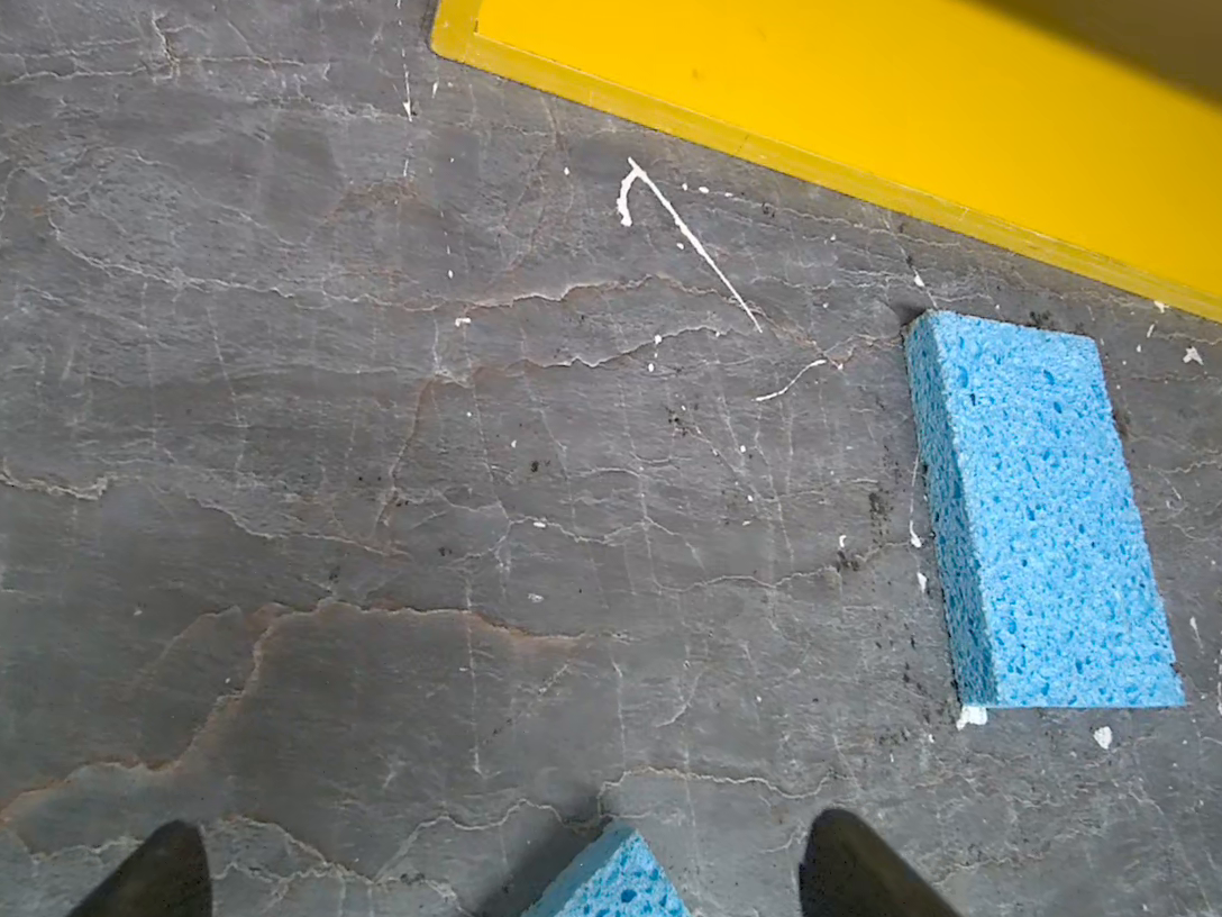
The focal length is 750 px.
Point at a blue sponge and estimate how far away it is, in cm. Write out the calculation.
Pixel: (1054, 605)
Opposite edges: (1014, 325), (1072, 706)
Size in pixels = √((1072 - 1014)² + (706 - 325)²) = 385 px
Real size ≈ 11.9 cm
Distance = focal length · real size / size in pixels = 750 · 11.9 / 385 = 23.2 cm
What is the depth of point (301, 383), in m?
0.20
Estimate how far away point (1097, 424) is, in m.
0.26
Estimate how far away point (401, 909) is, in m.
0.17
